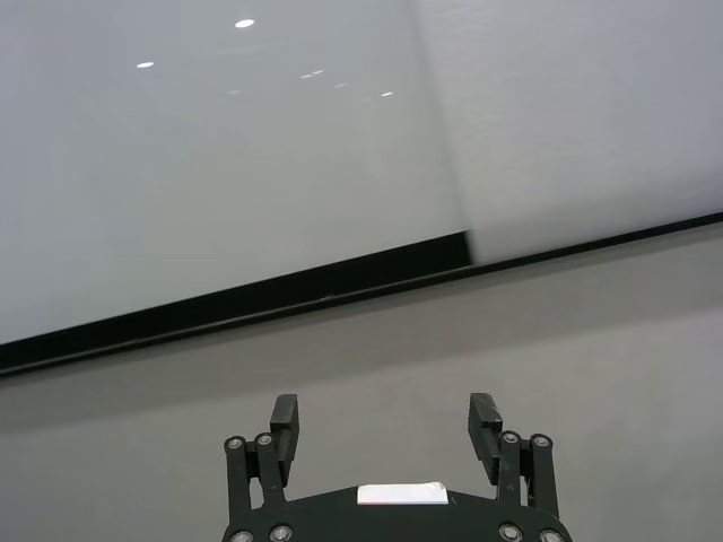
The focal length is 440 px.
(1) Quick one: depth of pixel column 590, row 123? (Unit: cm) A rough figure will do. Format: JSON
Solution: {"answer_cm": 48}
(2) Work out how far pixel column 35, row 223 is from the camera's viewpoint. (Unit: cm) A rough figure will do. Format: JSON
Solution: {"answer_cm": 52}
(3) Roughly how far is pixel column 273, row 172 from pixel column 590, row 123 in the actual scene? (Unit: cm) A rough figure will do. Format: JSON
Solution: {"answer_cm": 35}
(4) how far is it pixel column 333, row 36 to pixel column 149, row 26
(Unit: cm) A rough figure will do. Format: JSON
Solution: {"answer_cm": 20}
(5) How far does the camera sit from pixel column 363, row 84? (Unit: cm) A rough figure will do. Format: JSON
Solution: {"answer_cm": 46}
